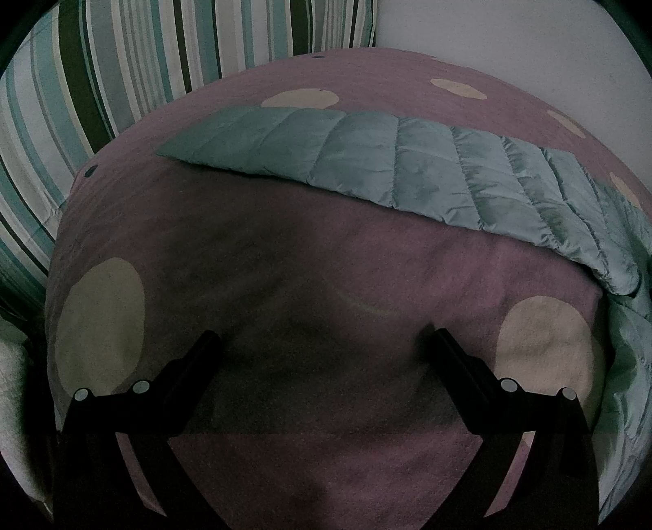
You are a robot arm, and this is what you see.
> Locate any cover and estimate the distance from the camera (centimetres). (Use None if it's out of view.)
326,277, 12 cm
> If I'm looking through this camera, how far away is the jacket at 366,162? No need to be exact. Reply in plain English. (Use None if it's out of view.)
15 cm, roughly.
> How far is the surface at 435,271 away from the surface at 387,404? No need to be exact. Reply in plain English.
They're about 7 cm apart.
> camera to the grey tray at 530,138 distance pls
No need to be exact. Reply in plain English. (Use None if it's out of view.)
None
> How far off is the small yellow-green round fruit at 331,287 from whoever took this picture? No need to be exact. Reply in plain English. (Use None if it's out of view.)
None
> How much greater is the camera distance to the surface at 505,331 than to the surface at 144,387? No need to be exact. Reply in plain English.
4 cm behind.
